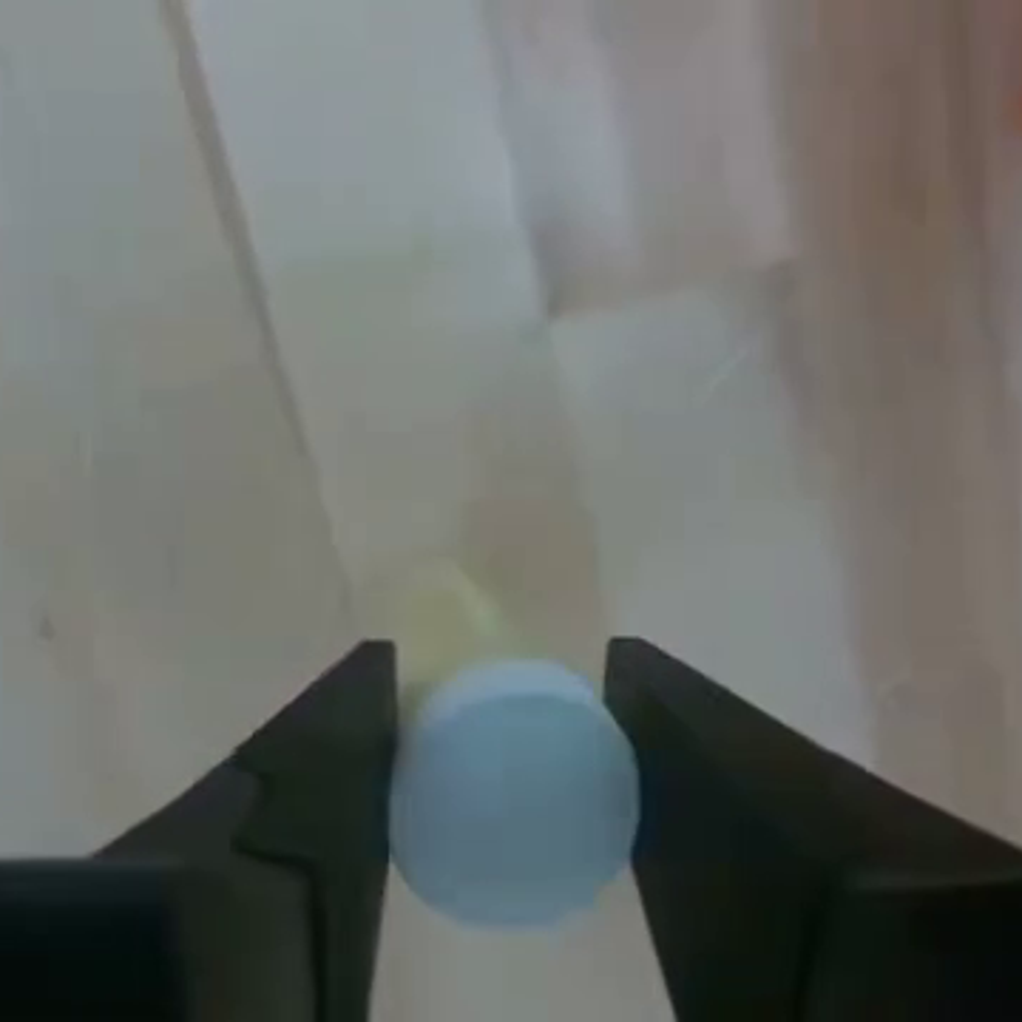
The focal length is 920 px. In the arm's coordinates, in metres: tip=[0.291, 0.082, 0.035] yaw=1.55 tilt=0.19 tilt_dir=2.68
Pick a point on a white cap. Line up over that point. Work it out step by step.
White cap: pixel (515, 790)
Where the gripper would land: (502, 671)
Gap right in the picture ≈ -0.002 m
Gap up in the picture ≈ -0.005 m
Picture right, in the arm's axes = (cos(yaw), sin(yaw)) = (cos(1.55), sin(1.55)) = (0.021, 1.000)
Picture up, in the arm's axes = (-sin(yaw), cos(yaw)) = (-1.000, 0.021)
Move = gap right × picture right + gap up × picture up = -0.002 × (0.021, 1.000) + (-0.005) × (-1.000, 0.021) = (0.005, -0.002) m
Target = tip + move = (0.291, 0.082) + (0.005, -0.002) = (0.296, 0.080) m
Distance to move = √(0.005² + (-0.002)²) = 0.005 m
Already lined up (within 0.02 m)? 0.005 < 0.02, so yes
